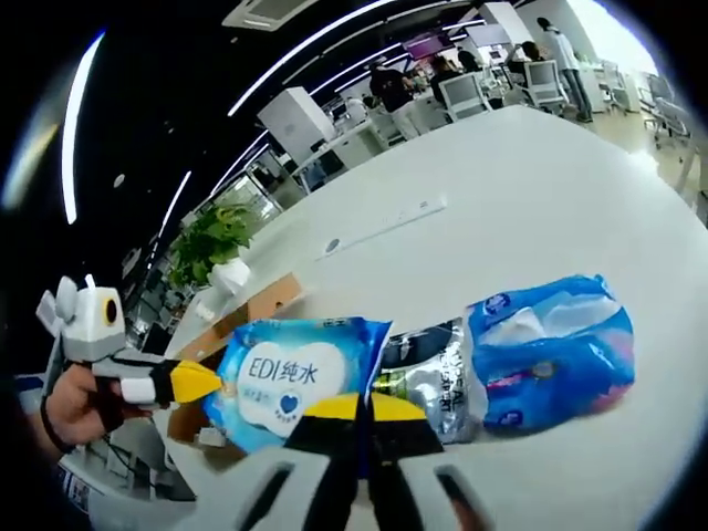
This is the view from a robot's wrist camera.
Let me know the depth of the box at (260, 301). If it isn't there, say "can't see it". 11.5 in
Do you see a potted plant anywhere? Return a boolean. True
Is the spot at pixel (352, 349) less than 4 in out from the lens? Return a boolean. False
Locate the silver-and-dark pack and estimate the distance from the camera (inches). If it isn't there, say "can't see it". (434, 385), 7.5 in
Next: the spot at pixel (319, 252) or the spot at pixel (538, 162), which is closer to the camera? The spot at pixel (538, 162)
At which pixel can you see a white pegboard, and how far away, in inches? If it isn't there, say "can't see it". can't see it
